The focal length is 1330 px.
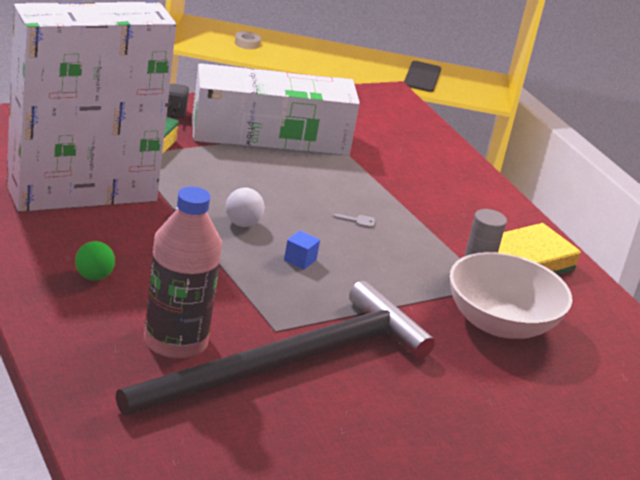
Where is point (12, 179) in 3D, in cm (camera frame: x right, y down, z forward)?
(-34.3, -6.7, 148.2)

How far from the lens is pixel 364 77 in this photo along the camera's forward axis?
9.968 feet

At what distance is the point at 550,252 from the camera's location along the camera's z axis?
1529mm

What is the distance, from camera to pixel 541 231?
1.568 m

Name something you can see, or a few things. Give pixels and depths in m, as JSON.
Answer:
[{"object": "box", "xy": [88, 103], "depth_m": 1.433}]

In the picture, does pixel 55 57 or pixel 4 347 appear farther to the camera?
pixel 55 57

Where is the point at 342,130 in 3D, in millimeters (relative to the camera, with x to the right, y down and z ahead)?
(29, -139, 1691)

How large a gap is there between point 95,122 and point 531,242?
20.31 inches

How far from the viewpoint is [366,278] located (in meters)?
1.465

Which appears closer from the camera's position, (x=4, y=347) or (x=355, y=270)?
(x=4, y=347)

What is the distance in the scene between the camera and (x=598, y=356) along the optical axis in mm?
1409

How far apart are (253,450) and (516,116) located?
2.128m

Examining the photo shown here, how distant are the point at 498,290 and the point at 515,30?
9.806 ft

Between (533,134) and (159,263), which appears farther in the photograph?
(533,134)

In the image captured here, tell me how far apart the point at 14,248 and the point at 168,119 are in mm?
322

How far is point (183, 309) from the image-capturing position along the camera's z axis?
1261mm

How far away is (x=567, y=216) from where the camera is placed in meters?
3.055

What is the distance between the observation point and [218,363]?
1249 mm
